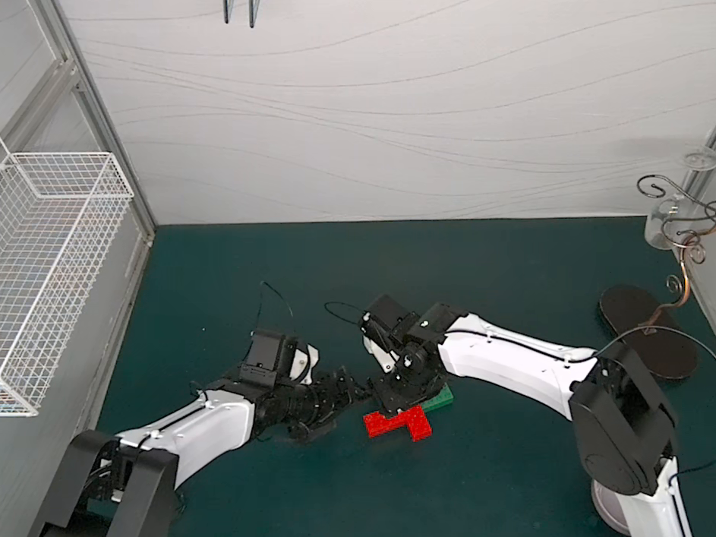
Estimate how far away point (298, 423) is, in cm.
79.7
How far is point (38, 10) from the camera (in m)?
0.866
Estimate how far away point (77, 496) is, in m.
0.454
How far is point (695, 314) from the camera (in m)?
1.101
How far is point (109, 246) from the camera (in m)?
0.759
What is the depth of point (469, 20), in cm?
91.5
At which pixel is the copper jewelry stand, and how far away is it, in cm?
(657, 334), 104.0 cm
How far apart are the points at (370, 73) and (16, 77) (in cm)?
54.9
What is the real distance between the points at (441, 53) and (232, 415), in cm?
68.8
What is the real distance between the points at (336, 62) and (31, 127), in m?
0.483
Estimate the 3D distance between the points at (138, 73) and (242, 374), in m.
0.595
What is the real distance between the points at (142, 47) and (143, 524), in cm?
79.9
